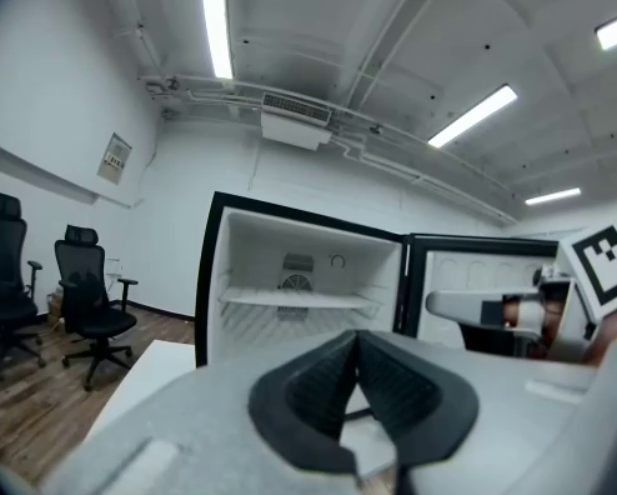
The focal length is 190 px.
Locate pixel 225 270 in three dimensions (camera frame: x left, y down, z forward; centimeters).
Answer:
(16.3, 4.5, 36.6)

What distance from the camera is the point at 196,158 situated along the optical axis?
2.630 m

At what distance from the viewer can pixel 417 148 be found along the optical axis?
8.761 ft

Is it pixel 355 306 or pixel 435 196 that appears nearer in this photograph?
pixel 355 306

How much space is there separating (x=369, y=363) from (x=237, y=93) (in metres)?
3.212

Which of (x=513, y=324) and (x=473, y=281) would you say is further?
(x=473, y=281)

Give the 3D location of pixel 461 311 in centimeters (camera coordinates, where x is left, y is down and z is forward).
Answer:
(-11.8, 5.4, 11.5)

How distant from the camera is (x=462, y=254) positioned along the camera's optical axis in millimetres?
303

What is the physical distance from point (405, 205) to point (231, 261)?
11.222 ft

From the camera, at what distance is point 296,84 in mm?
2152

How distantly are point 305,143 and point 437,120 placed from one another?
219.1cm

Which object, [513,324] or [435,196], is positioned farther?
[435,196]

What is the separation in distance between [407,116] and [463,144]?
1292 millimetres

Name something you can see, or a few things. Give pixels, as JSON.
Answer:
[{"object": "shelf", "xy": [297, 298]}]

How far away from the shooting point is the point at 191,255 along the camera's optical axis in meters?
2.670

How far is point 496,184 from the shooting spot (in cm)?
287.0

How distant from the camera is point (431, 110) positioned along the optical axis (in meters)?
2.070

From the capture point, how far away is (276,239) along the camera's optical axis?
519 millimetres
